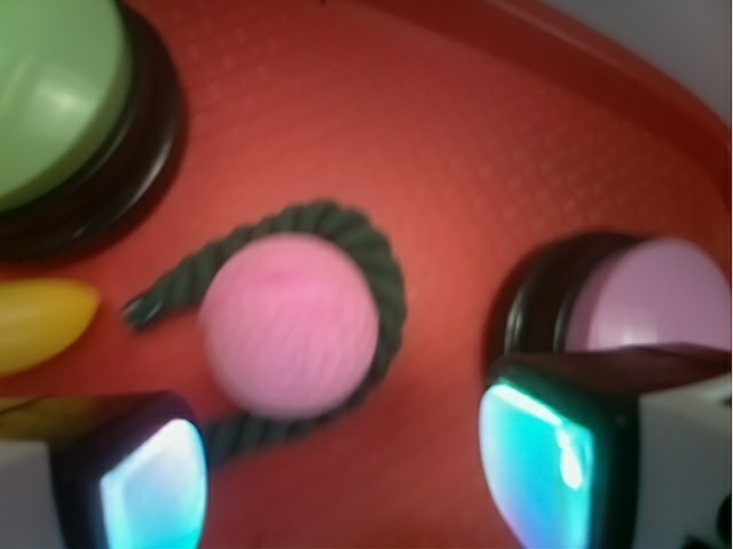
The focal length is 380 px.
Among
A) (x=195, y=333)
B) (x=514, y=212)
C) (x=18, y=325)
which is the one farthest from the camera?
(x=514, y=212)

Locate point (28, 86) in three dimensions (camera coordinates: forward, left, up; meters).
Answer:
(0.082, 0.078, 0.047)

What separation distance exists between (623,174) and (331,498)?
0.172 m

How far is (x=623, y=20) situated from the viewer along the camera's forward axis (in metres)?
0.138

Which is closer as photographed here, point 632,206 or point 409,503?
point 409,503

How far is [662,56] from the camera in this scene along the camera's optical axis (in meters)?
0.144

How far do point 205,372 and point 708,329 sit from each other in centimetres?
15.3

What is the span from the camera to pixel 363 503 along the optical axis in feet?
0.383

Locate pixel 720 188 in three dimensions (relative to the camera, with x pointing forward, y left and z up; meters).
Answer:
(0.166, -0.184, 0.045)

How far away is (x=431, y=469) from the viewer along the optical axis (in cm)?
12.3

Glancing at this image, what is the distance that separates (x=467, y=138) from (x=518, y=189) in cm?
2.8

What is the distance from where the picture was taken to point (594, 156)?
153 mm

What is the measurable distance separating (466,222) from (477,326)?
3.8 centimetres

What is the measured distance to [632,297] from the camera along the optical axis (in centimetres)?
9.9

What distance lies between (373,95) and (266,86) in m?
0.039

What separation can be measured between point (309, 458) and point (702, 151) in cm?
22.0

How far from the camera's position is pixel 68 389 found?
0.104 metres

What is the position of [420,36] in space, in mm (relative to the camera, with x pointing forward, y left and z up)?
(145, -29, 97)

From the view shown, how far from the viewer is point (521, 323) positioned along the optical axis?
0.387ft

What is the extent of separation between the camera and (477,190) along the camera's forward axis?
0.462 feet

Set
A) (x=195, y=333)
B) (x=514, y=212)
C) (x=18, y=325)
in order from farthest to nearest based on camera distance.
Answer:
(x=514, y=212) → (x=195, y=333) → (x=18, y=325)

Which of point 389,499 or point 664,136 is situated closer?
point 389,499

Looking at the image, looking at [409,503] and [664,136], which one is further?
[664,136]
